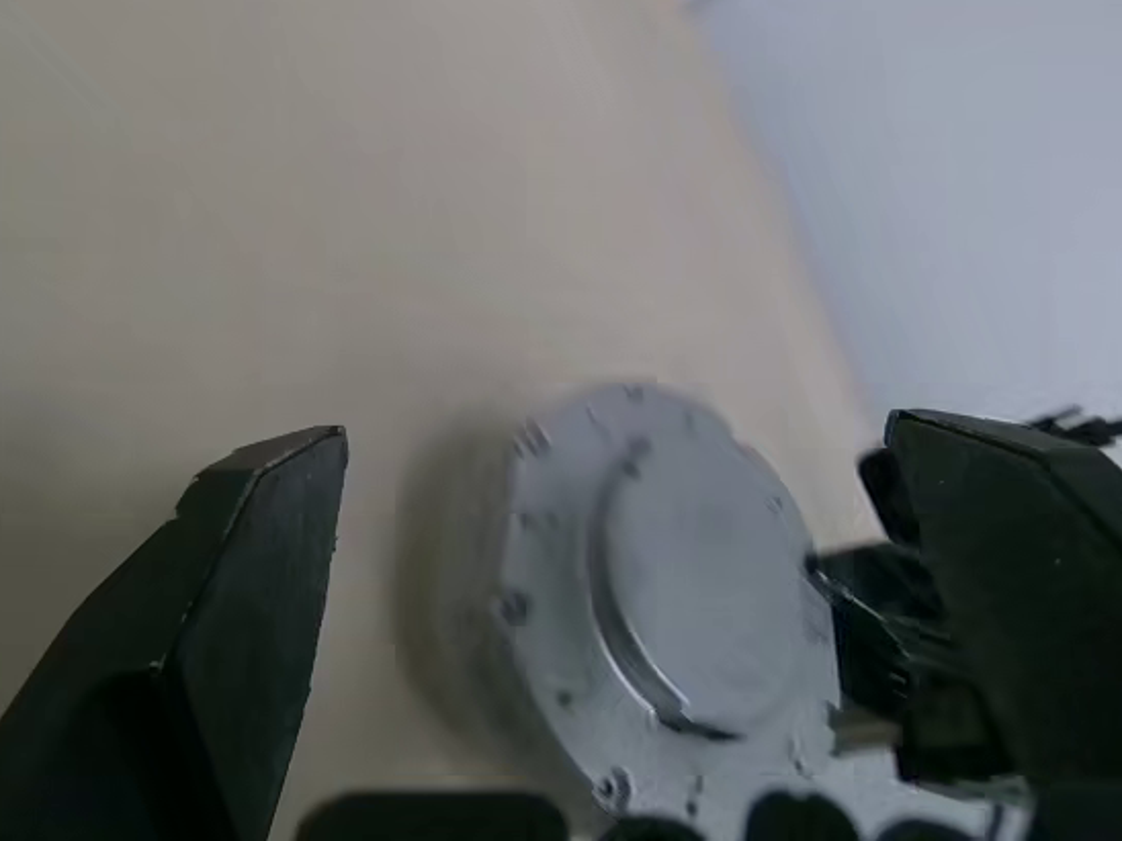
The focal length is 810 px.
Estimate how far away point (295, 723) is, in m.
0.08
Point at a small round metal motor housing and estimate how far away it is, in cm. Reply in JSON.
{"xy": [637, 625], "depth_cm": 14.7}
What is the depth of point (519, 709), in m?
0.14
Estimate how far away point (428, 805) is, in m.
0.05
